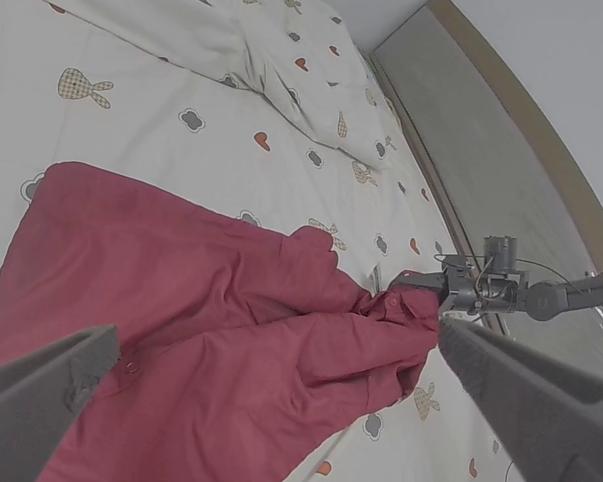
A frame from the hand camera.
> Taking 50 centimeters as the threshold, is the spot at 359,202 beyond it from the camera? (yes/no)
Yes
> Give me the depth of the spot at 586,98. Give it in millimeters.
858 millimeters
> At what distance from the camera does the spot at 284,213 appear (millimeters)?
571 millimeters
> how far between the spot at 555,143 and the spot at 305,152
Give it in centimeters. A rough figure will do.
81 centimeters
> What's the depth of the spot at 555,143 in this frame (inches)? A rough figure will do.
35 inches
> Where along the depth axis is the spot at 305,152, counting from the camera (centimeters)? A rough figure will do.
69 centimeters
